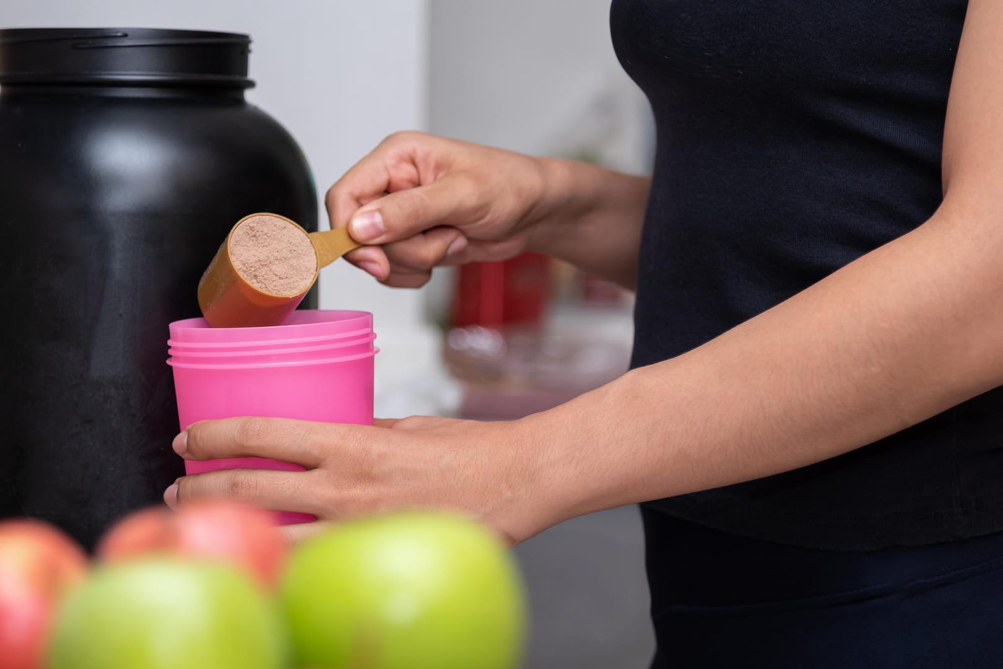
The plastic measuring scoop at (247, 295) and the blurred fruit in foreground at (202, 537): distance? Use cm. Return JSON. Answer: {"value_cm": 25.8}
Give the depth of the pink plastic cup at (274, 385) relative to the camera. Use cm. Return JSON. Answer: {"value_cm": 71.5}
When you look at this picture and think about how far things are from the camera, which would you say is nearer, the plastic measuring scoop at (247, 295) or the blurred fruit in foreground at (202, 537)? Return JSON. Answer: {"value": "blurred fruit in foreground"}
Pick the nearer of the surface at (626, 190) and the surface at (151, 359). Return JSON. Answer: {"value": "surface at (151, 359)"}
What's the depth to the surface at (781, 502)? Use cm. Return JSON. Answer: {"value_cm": 85.6}
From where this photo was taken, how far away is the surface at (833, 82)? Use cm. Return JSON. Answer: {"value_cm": 79.8}
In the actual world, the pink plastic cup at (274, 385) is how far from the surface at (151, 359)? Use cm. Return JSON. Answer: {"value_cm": 9.4}
